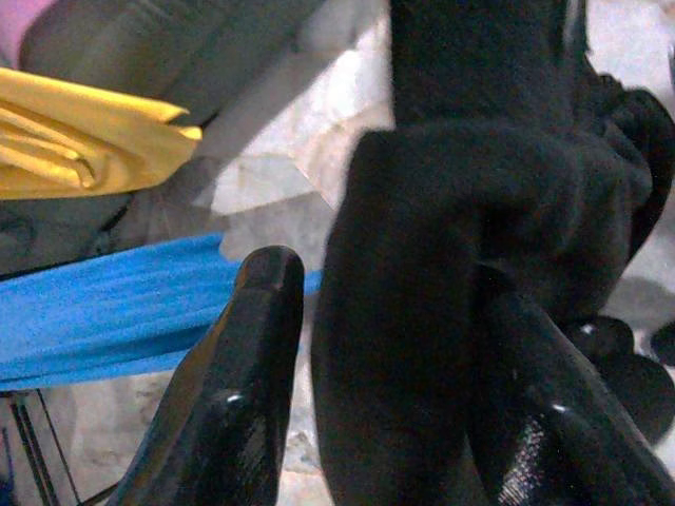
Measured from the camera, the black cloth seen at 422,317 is 7.3 centimetres away.
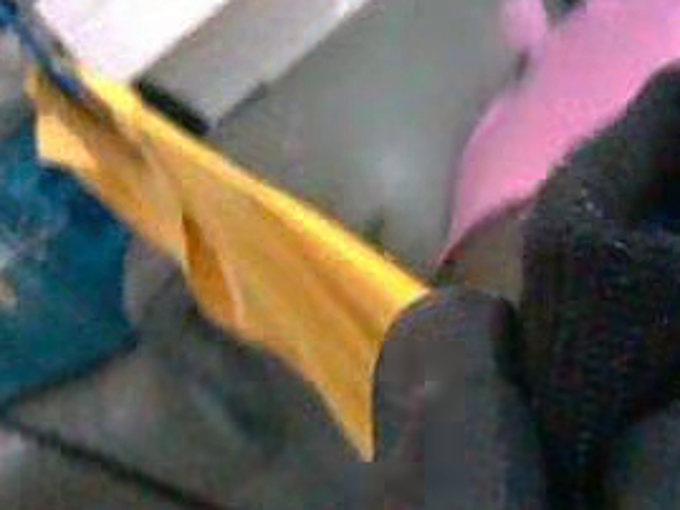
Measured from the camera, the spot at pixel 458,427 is 6.7 centimetres away.
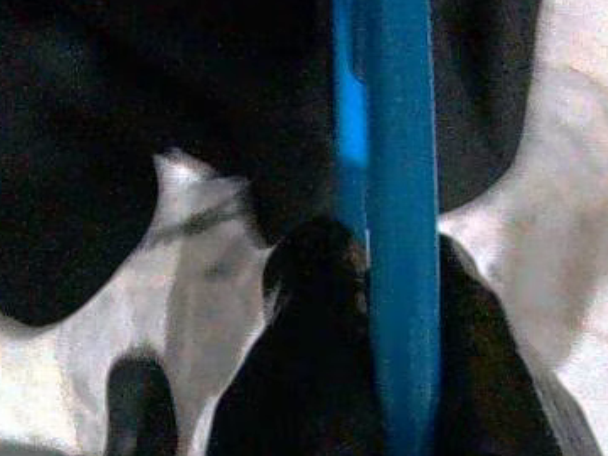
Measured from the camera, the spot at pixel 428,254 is 6.6 centimetres away.
